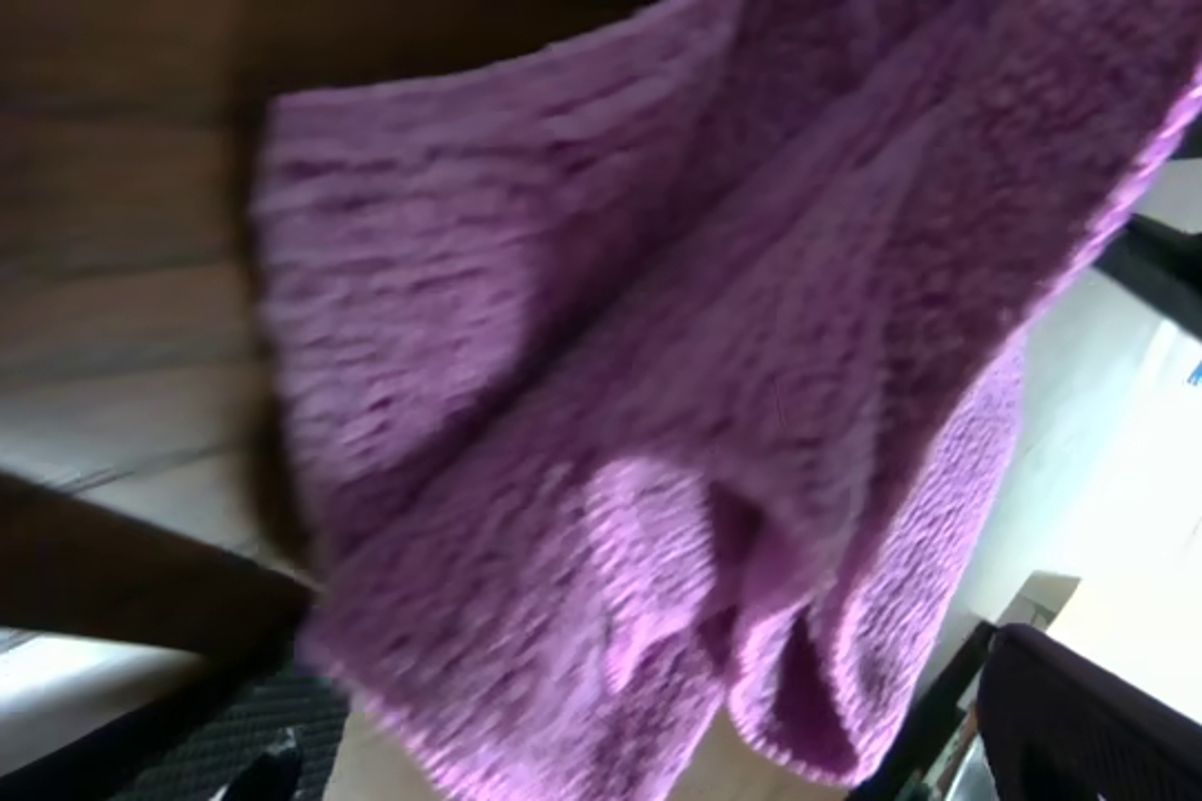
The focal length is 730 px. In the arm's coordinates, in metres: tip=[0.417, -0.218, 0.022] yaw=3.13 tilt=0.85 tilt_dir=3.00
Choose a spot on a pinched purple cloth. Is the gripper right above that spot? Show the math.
Pinched purple cloth: at (673, 254)
Spot straight below the gripper: (640, 651)
Gap right in the picture: about 0.018 m
Gap up in the picture: about 0.048 m
Picture right, in the arm's axes = (cos(yaw), sin(yaw)) = (cos(3.13), sin(3.13)) = (-1.000, 0.012)
Picture up, in the arm's axes = (-sin(yaw), cos(yaw)) = (-0.012, -1.000)
Move = gap right * picture right + gap up * picture up = 0.018 * (-1.000, 0.012) + 0.048 * (-0.012, -1.000) = (-0.019, -0.048) m
Goal = tip + move = (0.417, -0.218) + (-0.019, -0.048) = (0.398, -0.266) m
Distance to move = sqrt((-0.019)^2 + (-0.048)^2) = 0.052 m
Lined up (within 0.02 m)? 0.052 >= 0.02, so no
